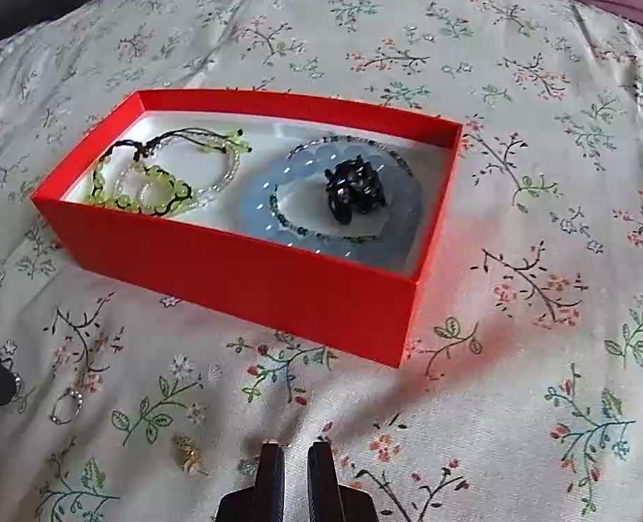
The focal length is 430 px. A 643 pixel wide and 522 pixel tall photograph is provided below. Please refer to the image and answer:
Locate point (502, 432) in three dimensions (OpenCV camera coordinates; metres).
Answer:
(0.068, 0.060, 0.137)

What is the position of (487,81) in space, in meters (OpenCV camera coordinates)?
(0.120, -0.137, 0.279)

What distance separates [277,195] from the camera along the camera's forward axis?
0.578ft

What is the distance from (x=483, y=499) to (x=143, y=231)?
0.159m

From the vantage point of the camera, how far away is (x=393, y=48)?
30.2 centimetres

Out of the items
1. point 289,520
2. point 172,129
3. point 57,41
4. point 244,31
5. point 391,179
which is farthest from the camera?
point 57,41

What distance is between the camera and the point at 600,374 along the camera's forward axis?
14.6 centimetres

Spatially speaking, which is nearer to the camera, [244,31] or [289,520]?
[289,520]

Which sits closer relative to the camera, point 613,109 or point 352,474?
point 352,474

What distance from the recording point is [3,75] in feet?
1.675

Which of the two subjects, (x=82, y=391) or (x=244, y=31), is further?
(x=244, y=31)

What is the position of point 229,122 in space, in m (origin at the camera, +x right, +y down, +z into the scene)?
(-0.045, -0.073, 0.209)

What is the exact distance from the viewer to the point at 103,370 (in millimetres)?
169

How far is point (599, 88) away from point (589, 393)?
25.4cm

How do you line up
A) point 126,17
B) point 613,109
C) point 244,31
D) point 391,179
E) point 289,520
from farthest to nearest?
point 126,17
point 244,31
point 613,109
point 391,179
point 289,520

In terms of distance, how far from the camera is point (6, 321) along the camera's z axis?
19.0 cm

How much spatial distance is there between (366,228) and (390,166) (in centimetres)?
3.0

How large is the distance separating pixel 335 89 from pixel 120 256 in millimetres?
184

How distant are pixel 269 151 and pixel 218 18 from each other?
254mm

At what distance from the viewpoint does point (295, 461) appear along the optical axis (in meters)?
0.139

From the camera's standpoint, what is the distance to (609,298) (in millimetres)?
169

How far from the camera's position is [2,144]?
14.50 inches

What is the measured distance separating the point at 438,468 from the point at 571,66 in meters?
0.321
